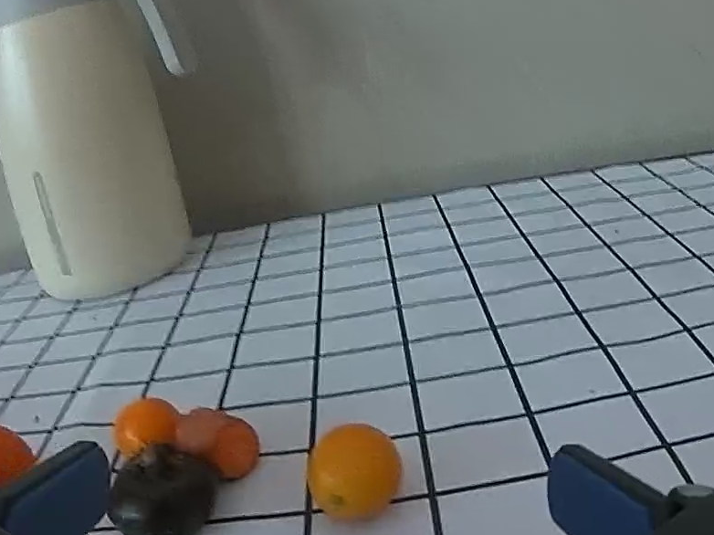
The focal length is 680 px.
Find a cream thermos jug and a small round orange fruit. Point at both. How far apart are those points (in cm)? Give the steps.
Cream thermos jug: at (75, 111), depth: about 44.1 cm
Small round orange fruit: at (354, 469), depth: about 22.9 cm
Difference across the image: about 26.4 cm
Depth difference = 44.1 - 22.9 = 21.2 cm
Straight-line distance = sqrt(difference across the image^2 + depth difference^2) = sqrt(26.4^2 + 21.2^2) = 33.9 cm
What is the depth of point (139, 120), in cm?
47.1
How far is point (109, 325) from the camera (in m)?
0.446
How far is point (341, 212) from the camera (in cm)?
56.7
